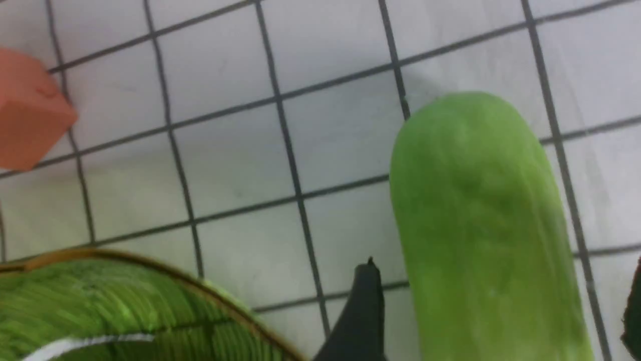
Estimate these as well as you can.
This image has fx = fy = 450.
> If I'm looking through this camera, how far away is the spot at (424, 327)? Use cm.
14.8 centimetres.
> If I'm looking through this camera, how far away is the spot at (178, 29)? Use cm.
21.3 centimetres.
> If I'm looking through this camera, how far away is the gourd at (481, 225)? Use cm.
13.8 centimetres.
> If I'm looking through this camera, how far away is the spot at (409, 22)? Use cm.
18.6 centimetres.
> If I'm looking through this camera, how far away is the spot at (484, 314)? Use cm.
13.7 centimetres.
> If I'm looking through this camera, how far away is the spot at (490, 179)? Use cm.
13.7 centimetres.
